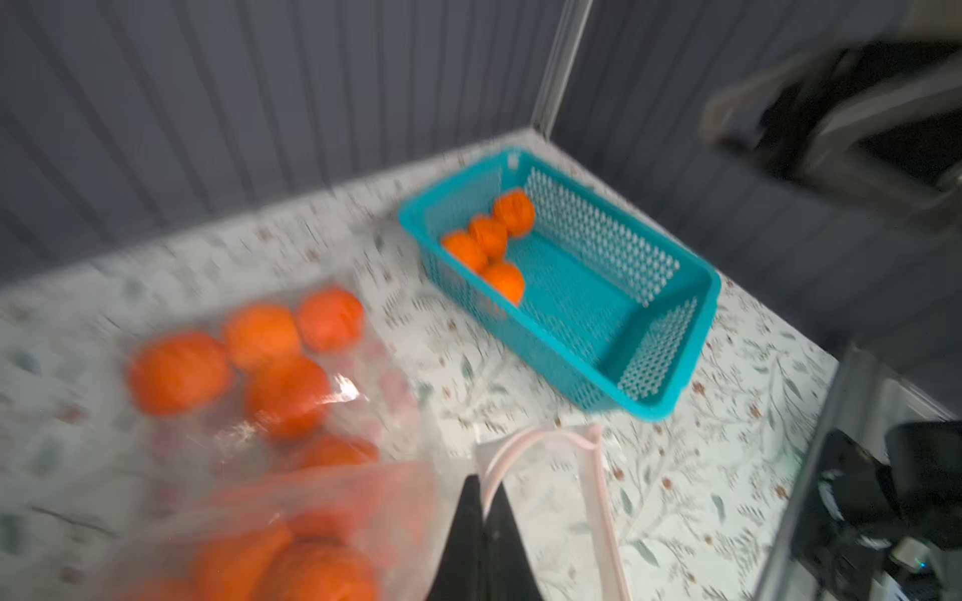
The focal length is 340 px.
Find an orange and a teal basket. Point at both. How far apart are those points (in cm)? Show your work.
Orange: at (178, 374), depth: about 29.1 cm
Teal basket: at (609, 324), depth: about 49.4 cm
Difference across the image: about 44.9 cm
Depth difference = 49.4 - 29.1 = 20.3 cm
Distance = sqrt(difference across the image^2 + depth difference^2) = sqrt(44.9^2 + 20.3^2) = 49.3 cm
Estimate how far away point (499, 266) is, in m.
0.435
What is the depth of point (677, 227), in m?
0.707
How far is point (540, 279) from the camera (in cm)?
52.0
